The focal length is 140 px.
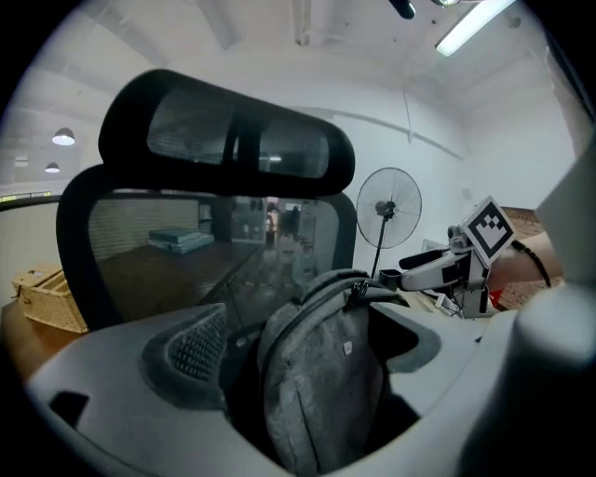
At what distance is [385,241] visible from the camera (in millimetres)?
1324

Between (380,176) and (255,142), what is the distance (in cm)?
135.7

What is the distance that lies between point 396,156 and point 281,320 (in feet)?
6.793

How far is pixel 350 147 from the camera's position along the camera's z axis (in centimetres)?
22.4

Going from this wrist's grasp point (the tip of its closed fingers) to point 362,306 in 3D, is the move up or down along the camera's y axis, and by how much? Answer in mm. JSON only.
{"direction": "down", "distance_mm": 67}

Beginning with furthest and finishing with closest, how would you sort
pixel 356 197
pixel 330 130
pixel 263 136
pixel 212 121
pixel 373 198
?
pixel 356 197
pixel 373 198
pixel 330 130
pixel 263 136
pixel 212 121

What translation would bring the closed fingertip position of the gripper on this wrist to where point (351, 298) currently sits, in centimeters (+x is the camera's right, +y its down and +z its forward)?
(7.9, 5.0, 10.8)

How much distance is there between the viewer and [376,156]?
142.6 cm

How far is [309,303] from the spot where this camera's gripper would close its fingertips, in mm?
86

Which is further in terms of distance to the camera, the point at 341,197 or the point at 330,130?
the point at 341,197

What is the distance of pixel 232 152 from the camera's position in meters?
0.163

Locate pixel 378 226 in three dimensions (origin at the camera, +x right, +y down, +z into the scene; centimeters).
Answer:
(79.8, -10.4, 131.9)

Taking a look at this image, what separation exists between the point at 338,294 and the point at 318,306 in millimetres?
43

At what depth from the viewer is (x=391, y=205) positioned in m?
1.209

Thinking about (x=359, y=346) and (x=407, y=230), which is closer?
(x=359, y=346)

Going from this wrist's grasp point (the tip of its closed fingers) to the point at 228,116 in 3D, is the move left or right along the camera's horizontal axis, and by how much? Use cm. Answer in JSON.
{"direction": "left", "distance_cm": 10.2}

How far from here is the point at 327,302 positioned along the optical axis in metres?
0.194

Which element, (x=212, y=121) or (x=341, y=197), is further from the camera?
(x=341, y=197)

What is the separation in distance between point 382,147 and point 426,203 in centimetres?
98.3

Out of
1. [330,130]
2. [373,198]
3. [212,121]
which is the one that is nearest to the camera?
[212,121]

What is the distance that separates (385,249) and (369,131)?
1.483 meters

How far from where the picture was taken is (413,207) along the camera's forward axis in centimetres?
120.1

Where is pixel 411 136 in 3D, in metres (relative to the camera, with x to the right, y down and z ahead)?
(1.451, -1.315, 1.312)

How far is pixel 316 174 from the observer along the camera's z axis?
0.235 metres

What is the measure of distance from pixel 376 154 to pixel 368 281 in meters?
1.786

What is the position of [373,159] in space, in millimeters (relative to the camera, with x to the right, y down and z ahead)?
(879, -919, 1438)

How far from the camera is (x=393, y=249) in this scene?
165.8cm
